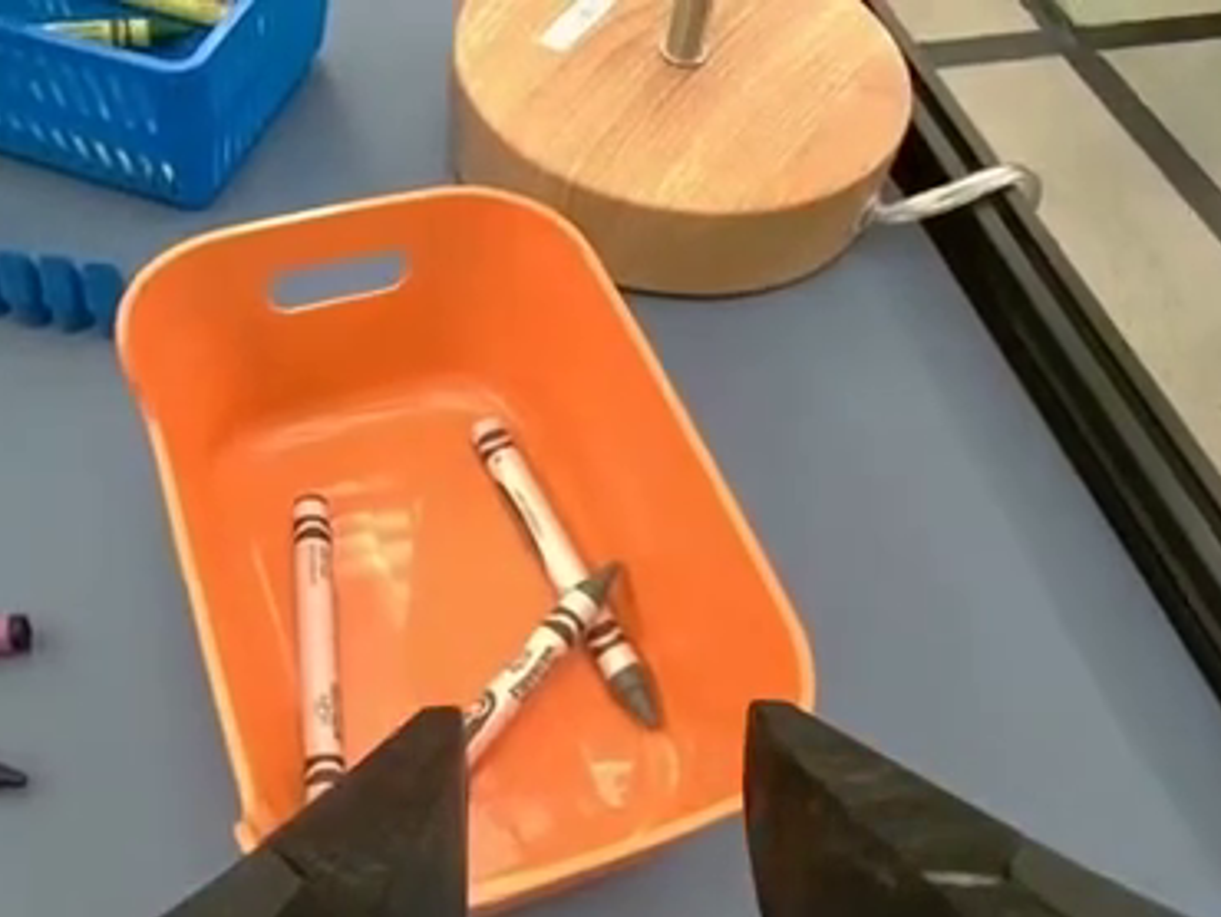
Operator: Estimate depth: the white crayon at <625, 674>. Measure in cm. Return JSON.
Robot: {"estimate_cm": 24.1}
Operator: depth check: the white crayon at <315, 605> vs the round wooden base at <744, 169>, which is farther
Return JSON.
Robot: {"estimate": "round wooden base"}
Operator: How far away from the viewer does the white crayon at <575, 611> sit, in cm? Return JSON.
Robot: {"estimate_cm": 24.0}
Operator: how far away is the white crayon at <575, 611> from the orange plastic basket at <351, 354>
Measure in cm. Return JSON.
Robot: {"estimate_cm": 8.9}
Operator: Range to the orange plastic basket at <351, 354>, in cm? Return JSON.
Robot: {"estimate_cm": 27.0}
